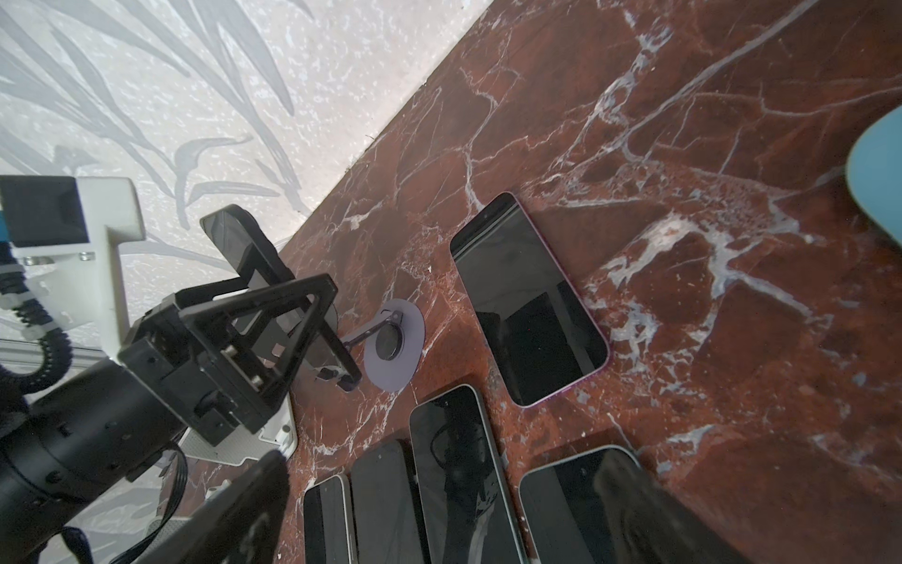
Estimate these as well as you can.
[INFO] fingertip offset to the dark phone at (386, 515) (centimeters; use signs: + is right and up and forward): (-4.5, -18.2, 8.8)
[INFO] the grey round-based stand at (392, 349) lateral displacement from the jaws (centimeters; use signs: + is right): -4.8
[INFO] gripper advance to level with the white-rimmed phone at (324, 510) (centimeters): 11.9
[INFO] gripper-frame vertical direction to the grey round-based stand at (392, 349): down
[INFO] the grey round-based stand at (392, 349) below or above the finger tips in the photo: above
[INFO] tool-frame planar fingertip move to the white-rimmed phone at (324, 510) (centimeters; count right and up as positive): (-11.4, -22.9)
